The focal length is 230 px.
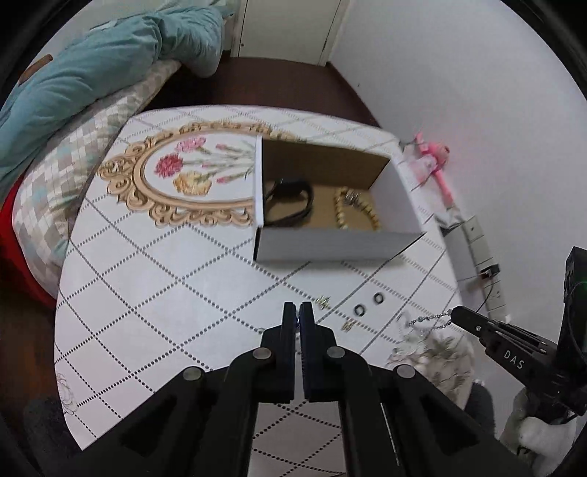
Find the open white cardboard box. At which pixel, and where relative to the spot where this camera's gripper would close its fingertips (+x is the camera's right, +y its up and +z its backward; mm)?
(330,250), offset (36, 34, -94)

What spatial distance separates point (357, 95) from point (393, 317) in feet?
5.301

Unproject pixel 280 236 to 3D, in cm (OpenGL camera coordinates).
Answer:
(-1.3, 1.1, -18.8)

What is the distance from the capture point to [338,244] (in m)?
0.213

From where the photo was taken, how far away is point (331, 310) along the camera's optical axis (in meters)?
0.229

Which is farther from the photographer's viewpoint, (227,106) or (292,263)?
(227,106)

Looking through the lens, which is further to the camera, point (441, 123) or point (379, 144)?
point (441, 123)

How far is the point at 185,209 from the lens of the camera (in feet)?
0.786

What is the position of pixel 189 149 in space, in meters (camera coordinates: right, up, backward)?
(-0.155, 0.147, -0.281)

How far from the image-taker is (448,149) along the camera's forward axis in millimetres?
657

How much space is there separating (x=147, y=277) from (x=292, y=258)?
15.6 centimetres

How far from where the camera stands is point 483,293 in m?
0.589

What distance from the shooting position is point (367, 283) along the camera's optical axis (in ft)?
0.826

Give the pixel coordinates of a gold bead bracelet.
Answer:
(354, 211)

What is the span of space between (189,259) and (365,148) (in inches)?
13.66

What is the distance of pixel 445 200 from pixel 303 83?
53.11 inches

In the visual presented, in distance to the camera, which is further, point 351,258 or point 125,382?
point 351,258

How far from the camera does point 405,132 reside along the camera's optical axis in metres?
0.929

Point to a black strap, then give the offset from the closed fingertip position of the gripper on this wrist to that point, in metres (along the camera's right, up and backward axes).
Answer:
(290, 200), offset (-0.006, 0.095, -0.144)

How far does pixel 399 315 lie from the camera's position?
0.243 meters
